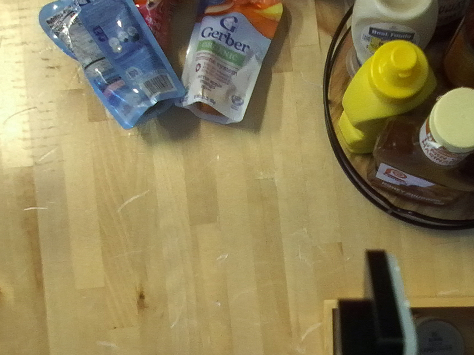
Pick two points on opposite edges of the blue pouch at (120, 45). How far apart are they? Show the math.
Real size ≈ 7.1 cm
Edges: (84, 73), (147, 25)
Apparent size = √((147 - 84)² + (73 - 25)²) = 79 px
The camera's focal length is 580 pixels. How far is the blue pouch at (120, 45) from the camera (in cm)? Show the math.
Distance from the camera = focal length × real size / apparent size = 580 × 7.1 / 79 = 52.1 cm
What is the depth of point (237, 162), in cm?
55.3
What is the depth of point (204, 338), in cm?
54.6
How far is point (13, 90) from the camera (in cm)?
55.3
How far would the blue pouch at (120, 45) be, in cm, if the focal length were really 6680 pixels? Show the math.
Distance from the camera = focal length × real size / apparent size = 6680 × 7.1 / 79 = 600.4 cm
